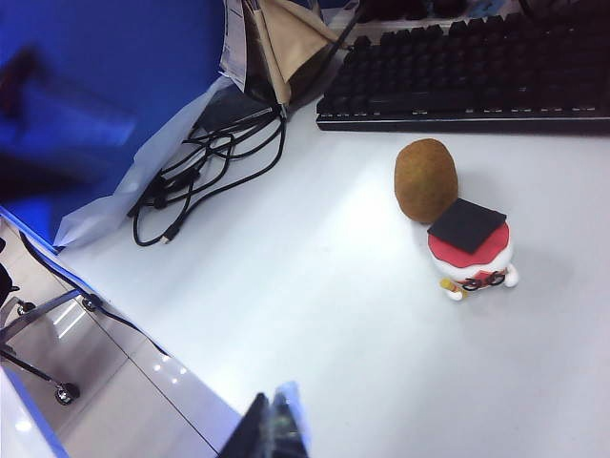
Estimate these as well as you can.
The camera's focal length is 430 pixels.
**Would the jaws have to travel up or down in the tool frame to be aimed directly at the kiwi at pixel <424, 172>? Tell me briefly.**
It's down.

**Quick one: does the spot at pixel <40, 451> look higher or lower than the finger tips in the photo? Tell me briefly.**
In the photo, the spot at pixel <40, 451> appears lower than the finger tips.

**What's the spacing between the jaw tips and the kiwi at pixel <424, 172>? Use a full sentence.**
The separation between the fingertips and the kiwi at pixel <424, 172> measures 0.277 meters.

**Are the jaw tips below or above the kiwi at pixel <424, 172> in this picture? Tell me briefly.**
In the picture, the jaw tips are below the kiwi at pixel <424, 172>.

